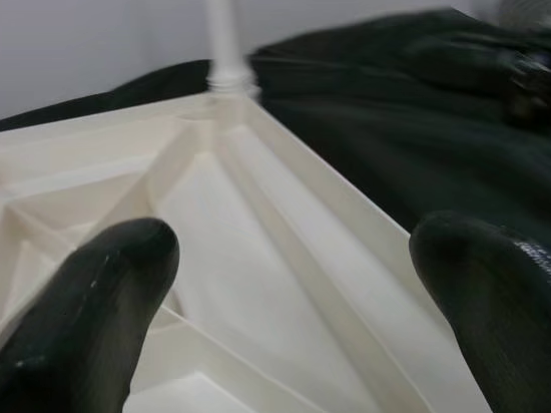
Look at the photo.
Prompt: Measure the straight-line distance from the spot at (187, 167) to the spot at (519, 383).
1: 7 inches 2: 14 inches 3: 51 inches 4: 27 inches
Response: 2

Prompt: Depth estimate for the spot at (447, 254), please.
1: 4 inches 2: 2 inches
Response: 1

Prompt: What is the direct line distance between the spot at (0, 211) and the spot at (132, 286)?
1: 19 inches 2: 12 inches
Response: 2

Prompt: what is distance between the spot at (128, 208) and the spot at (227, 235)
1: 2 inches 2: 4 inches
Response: 2

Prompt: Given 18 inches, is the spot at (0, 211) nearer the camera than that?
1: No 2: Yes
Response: 2

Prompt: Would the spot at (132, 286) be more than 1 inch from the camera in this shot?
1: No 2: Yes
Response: 2

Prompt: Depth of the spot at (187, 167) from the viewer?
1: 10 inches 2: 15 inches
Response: 2

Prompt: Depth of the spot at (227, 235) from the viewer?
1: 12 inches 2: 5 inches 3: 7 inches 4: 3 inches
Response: 1

